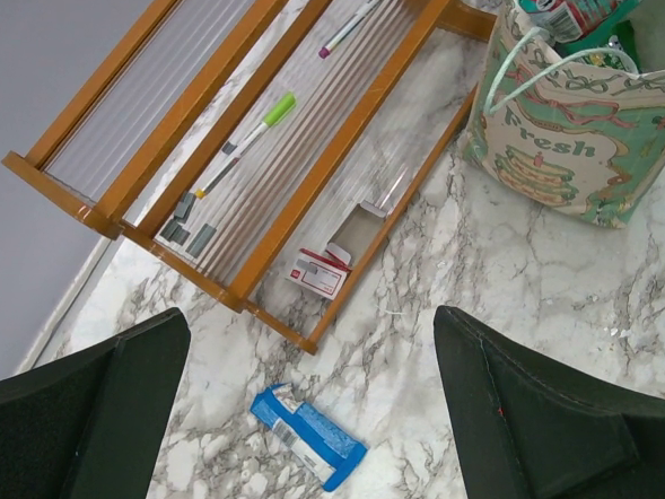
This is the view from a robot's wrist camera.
- the bag located at (565,132) depth estimate: 355 mm
- measured depth of pixel (9,300): 571 mm
- camera depth of the slim blue bar wrapper located at (307,435): 471 mm
- range to pixel (587,121): 333 mm
- shallower of the small red-and-white box located at (318,273) and pixel (640,99): Pixel (640,99)
- pixel (595,17) z distance from camera: 305 mm
